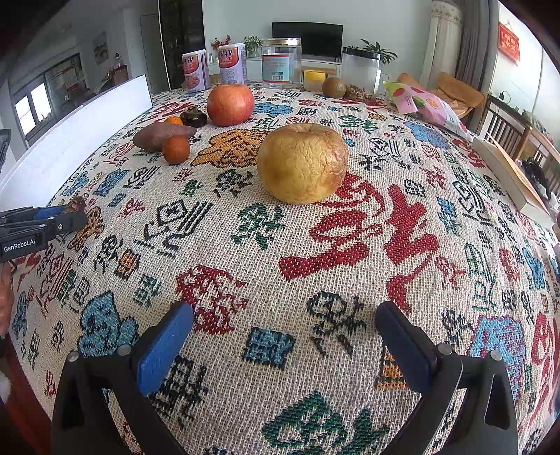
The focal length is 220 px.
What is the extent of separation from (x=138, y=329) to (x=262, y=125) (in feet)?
0.862

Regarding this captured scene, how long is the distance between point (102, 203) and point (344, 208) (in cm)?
24.6

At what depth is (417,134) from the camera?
26.6 cm

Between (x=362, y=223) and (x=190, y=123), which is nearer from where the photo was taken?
(x=362, y=223)

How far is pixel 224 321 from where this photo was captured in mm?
108

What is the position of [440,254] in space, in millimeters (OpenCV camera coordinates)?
(120, 10, 132)

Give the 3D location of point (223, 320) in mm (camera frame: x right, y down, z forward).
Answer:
(-32, 43, 109)

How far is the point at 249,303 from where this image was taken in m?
0.114

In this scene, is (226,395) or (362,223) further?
(362,223)

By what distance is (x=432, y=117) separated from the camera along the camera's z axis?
29.6cm

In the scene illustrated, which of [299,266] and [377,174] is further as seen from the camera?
[377,174]

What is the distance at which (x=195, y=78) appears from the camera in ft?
1.309

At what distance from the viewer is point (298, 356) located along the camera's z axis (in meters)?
0.096

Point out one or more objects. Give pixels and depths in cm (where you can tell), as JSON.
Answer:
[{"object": "book", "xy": [508, 175]}, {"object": "yellow apple", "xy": [302, 162], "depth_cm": 12.7}, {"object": "snack bag", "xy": [427, 105], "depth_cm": 28.5}]

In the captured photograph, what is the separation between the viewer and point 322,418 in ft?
0.249

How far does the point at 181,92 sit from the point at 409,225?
0.663 m

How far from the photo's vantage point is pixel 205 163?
200 millimetres

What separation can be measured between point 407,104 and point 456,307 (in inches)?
14.82
